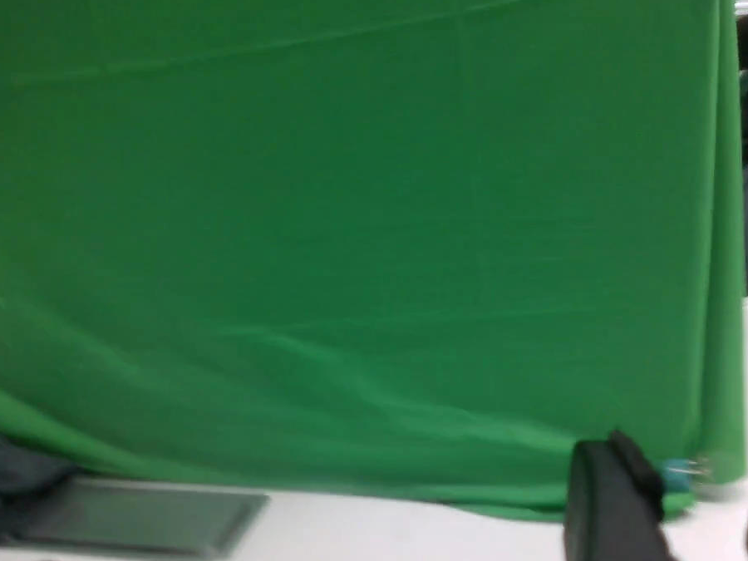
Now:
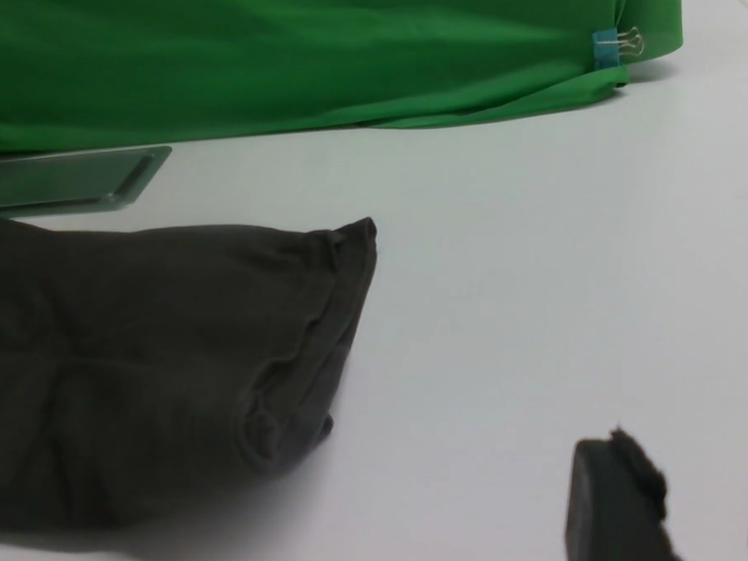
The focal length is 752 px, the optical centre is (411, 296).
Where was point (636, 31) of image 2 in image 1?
[706, 462]
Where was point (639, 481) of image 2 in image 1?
on the gripper
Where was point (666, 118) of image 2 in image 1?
[734, 558]
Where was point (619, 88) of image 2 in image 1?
[689, 508]
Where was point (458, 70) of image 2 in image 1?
[538, 471]
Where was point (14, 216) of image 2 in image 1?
[119, 559]
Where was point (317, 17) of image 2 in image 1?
[419, 409]
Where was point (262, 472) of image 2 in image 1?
out of view
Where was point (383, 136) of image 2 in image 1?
[463, 523]
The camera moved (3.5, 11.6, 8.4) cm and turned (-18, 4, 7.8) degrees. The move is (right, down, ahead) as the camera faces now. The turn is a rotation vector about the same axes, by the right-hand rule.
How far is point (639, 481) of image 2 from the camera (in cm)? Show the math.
Match in image 1: it moves with the camera, so can't triangulate
Depth ≈ 9.7 cm
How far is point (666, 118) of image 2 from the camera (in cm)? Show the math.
Match in image 1: (734, 558)
Lens distortion: small
Without the rotation = (734, 558) rotated by (18, -4, -7.8) degrees = (674, 270)
Parallax in y = 270 - 118 = 152 px
Pixels from centre = 270 - 296 = -26 px
Depth = (focal length · move down - pixels from centre · move ahead) / parallax = (752 · 11.6 - (-26) · 8.4) / 152 = (8723.2 - (-218.4)) / 152 = 8941.6 / 152 = 58.8 cm
